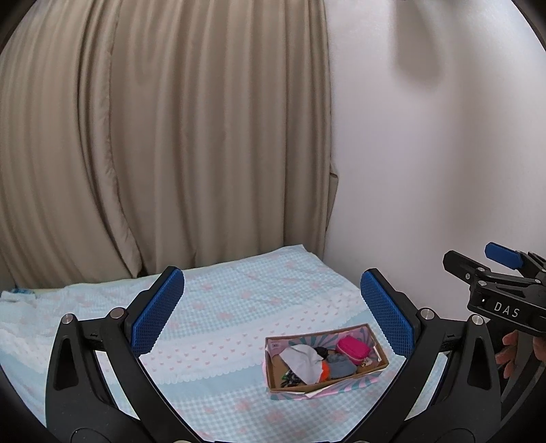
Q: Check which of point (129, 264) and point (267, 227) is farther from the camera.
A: Point (267, 227)
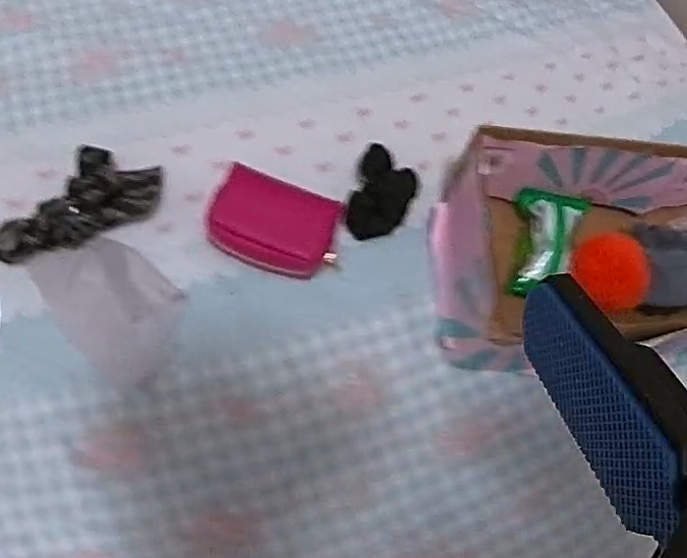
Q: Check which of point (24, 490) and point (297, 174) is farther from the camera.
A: Point (297, 174)
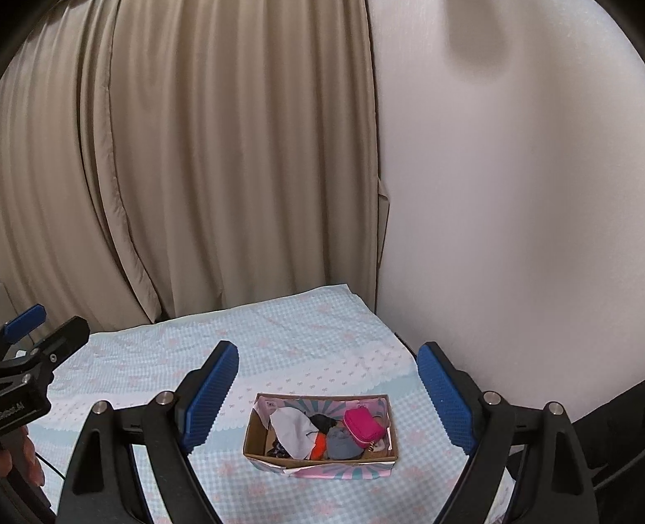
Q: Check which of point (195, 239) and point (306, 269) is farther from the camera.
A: Point (306, 269)
